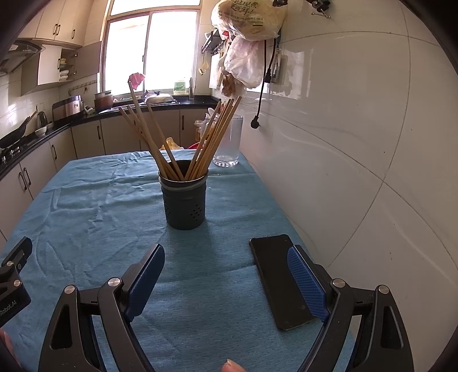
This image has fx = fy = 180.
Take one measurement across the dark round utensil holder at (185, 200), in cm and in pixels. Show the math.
Real size ~ 7.0 cm
Opposite edges: (163, 200), (204, 201)
Apparent size = sqrt((204 - 163)**2 + (201 - 200)**2) = 41 px
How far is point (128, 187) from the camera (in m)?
0.394
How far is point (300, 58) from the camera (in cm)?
36.2
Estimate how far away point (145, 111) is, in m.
1.247
